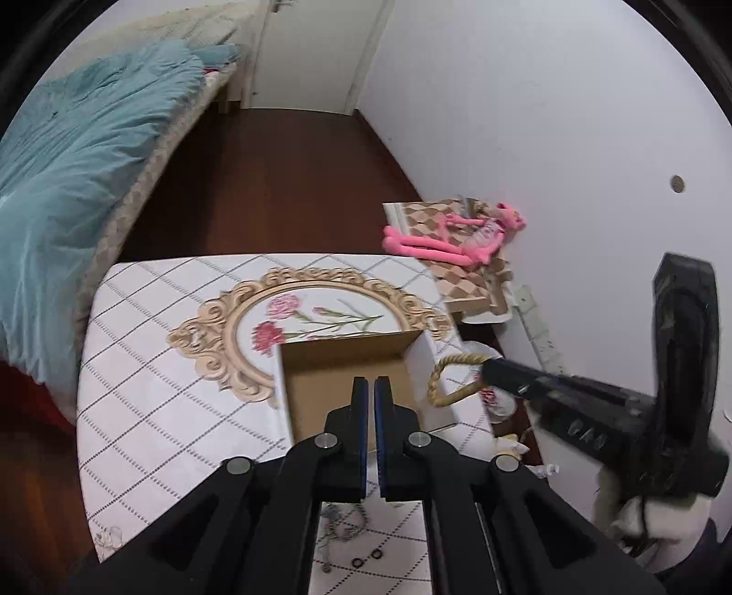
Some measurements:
Question: Tell me how far it is between point (410, 464) and the patterned table at (160, 366).
Answer: ~33 centimeters.

Question: How long would a straight line from point (378, 154) to point (204, 367) be?
Answer: ~177 centimeters.

Question: Which is closer: point (204, 367), point (378, 154)?
Answer: Point (204, 367).

Question: How far away from the viewer does the patterned table at (160, 366) sit?
Answer: ~27 centimeters.

Question: Tell me the distance from the viewpoint to point (603, 242).
Answer: ~54 centimeters.

Question: Which is more close to camera, point (287, 217) or point (318, 411)?
Answer: Point (318, 411).

